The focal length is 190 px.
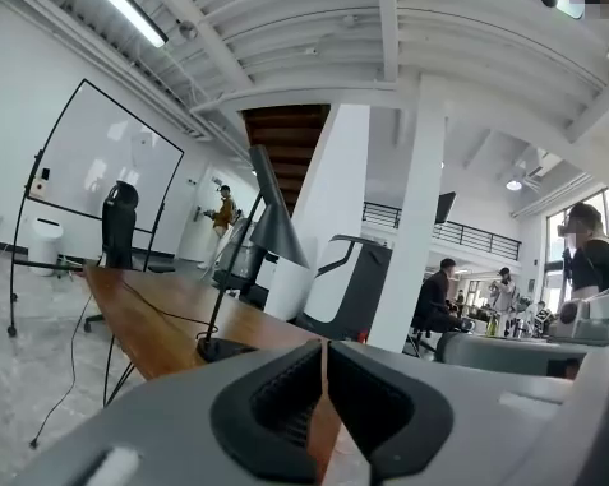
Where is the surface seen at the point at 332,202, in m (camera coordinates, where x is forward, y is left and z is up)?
(2.256, -0.330, 0.491)

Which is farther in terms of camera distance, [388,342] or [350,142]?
[350,142]

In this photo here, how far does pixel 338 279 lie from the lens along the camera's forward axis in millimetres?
1635

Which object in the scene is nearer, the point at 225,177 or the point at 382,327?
the point at 382,327

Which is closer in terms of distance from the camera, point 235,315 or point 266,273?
point 235,315

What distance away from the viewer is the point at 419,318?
185.1 cm

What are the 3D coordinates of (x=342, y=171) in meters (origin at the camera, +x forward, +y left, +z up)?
(2.339, -0.474, 0.915)

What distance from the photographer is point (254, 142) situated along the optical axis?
2852 mm

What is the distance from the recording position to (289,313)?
182.9 centimetres

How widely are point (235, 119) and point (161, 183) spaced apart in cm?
154.6

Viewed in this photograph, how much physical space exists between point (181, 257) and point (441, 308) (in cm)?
442.4

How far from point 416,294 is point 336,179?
5.306 feet

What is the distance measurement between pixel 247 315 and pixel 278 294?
787mm

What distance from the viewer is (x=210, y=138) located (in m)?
3.105

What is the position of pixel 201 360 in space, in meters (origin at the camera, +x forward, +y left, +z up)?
(0.378, 0.242, -0.264)

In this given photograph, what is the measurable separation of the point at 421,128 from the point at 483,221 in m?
6.725

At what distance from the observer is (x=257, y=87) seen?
1.997 meters

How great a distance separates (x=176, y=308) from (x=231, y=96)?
8.591 feet

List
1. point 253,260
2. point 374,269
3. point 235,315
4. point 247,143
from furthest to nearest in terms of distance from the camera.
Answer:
1. point 247,143
2. point 253,260
3. point 374,269
4. point 235,315

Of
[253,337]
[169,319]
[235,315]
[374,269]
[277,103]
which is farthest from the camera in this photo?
[277,103]

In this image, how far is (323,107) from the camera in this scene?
2.024m

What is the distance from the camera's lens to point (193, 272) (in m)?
3.102

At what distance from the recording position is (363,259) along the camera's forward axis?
1.596 metres
